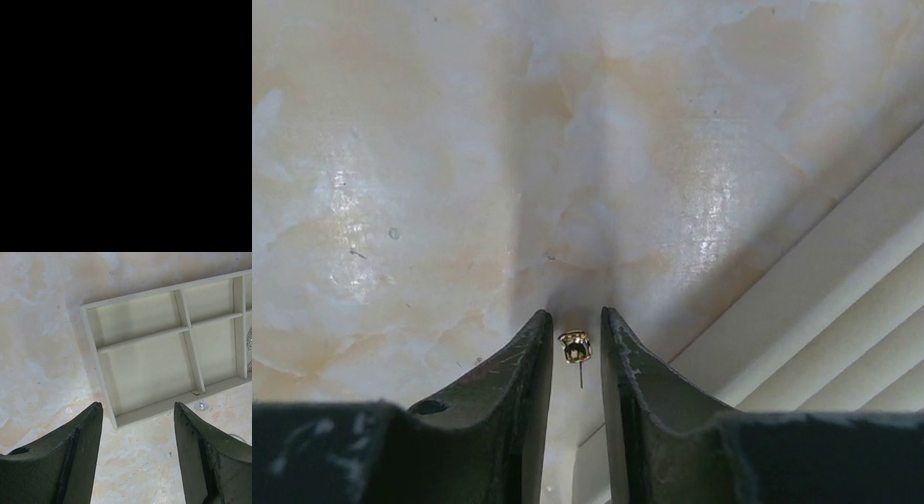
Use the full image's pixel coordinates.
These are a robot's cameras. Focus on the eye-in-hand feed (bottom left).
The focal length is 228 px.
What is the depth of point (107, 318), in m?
0.237
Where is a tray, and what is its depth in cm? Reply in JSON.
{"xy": [92, 341], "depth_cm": 21.7}
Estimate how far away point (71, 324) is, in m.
0.231
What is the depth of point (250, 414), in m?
0.338
